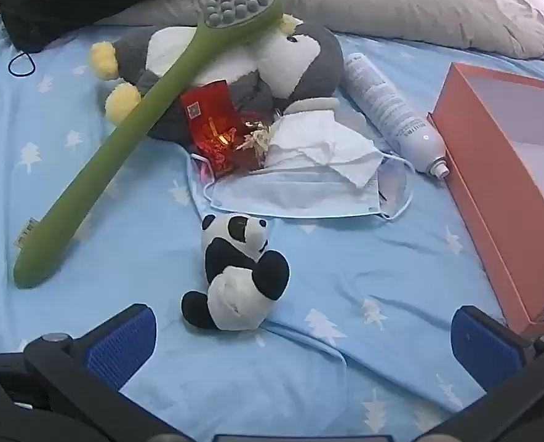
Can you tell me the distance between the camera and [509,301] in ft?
1.391

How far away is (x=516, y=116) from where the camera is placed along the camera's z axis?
615 millimetres

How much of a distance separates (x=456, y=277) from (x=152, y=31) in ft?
1.532

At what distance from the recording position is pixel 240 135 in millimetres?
498

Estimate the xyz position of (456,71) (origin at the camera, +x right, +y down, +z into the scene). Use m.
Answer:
(0.237, -0.194, 0.542)

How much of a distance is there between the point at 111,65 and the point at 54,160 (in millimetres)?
132

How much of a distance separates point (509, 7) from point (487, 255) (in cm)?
88.3

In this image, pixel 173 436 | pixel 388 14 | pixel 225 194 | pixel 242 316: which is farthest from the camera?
pixel 388 14

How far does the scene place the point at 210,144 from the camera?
499mm

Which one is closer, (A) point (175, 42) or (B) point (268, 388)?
(B) point (268, 388)

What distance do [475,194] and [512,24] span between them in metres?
0.640

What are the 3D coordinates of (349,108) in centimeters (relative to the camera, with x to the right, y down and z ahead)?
(10.9, -15.9, 63.7)

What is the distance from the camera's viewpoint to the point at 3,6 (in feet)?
2.048

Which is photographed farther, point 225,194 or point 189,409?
point 225,194

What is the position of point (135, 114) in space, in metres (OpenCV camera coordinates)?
(-0.140, -0.106, 0.446)

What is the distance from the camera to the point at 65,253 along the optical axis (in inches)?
16.17

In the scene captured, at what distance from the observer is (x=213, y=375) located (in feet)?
1.181

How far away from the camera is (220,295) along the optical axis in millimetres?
370

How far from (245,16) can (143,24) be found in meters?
0.289

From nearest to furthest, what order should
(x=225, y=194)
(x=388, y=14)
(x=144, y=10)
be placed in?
1. (x=225, y=194)
2. (x=144, y=10)
3. (x=388, y=14)

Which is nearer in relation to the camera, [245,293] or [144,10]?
[245,293]

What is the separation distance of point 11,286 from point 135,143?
186 millimetres

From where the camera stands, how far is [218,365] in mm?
366
